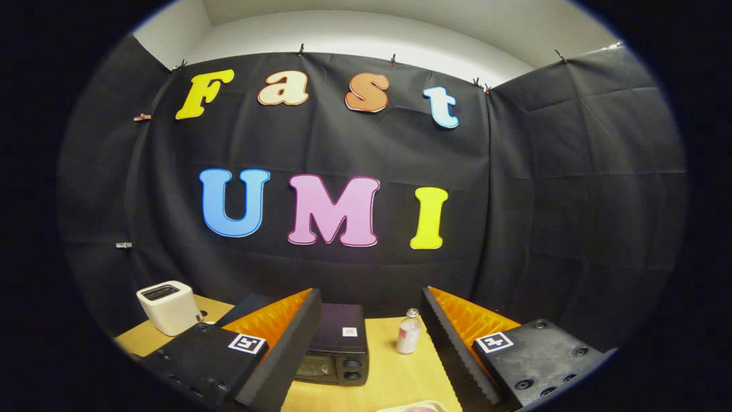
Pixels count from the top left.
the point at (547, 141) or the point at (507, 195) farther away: point at (507, 195)
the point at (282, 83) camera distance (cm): 79.9
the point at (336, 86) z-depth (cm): 83.4
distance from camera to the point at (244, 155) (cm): 76.7
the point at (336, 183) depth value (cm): 82.8
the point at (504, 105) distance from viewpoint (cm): 88.8
